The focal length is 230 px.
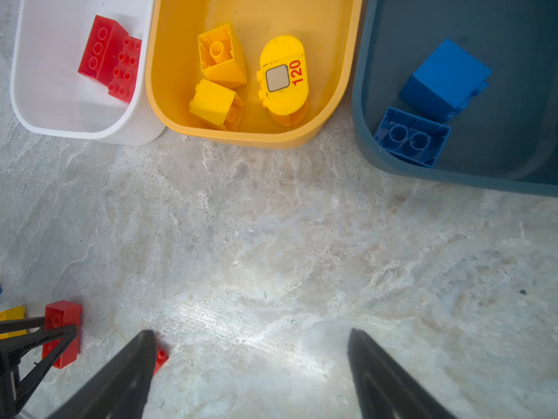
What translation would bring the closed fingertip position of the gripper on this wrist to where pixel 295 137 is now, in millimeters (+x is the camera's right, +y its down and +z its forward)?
(23, -97, 73)

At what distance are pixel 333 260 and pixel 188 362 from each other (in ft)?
0.608

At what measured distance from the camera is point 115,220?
262 millimetres

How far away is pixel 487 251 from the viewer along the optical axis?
0.210 m

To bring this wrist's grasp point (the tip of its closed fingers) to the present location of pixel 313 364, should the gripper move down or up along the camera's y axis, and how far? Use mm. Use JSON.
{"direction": "down", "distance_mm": 86}

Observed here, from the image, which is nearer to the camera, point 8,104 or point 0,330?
point 0,330

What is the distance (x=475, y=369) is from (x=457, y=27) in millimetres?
261

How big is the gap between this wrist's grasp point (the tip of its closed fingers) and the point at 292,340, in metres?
0.153

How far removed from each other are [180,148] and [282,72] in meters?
0.133

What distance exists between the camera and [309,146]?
231 millimetres

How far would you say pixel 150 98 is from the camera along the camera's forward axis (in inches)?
7.24

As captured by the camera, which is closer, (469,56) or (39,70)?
(469,56)

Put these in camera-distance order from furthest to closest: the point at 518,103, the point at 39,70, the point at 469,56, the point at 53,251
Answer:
1. the point at 53,251
2. the point at 39,70
3. the point at 518,103
4. the point at 469,56

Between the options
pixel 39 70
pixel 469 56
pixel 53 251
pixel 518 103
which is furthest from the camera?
pixel 53 251

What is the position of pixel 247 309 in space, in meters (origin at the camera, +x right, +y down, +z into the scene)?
(-0.033, 0.095, 0.236)

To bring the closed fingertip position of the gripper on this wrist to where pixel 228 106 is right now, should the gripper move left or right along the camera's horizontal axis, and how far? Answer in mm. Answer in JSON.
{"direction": "left", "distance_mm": 35}

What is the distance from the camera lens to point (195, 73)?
0.786 ft

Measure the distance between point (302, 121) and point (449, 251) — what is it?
164 mm

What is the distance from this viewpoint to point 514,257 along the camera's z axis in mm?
207

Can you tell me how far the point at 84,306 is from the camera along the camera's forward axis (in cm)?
26.5

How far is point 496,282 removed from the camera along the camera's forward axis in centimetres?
20.8

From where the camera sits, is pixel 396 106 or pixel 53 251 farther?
pixel 53 251

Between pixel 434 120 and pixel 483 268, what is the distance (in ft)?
0.389

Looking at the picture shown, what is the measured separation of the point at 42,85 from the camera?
0.761ft

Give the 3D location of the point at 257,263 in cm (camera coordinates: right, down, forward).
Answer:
(-2.4, 5.1, 23.6)

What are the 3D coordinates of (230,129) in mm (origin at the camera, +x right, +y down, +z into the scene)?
(-48, -72, 221)

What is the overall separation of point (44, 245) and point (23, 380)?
150 mm
